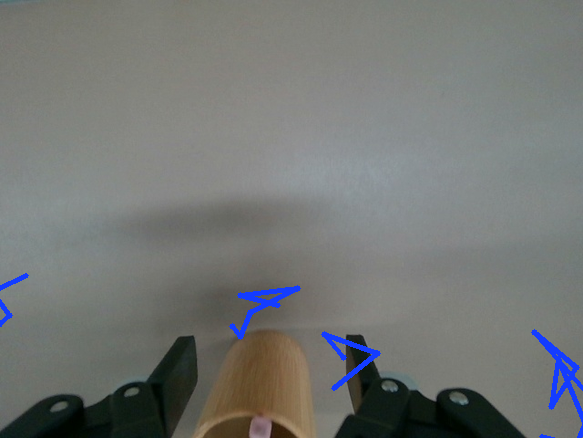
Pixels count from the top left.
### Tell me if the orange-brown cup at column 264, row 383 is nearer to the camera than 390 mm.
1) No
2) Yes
2

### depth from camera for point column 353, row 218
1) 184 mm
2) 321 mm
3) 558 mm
2

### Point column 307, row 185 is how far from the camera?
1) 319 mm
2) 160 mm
1

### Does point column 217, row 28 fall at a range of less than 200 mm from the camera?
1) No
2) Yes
1

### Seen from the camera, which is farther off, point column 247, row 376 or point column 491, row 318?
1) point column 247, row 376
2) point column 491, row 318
2

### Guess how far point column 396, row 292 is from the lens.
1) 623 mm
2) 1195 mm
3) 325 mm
3

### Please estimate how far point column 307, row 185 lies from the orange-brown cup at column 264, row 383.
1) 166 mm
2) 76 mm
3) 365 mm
1

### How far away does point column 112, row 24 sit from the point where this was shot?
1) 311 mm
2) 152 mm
1

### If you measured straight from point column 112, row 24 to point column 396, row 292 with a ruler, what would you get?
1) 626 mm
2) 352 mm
2

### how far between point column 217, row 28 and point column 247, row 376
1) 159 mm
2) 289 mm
2

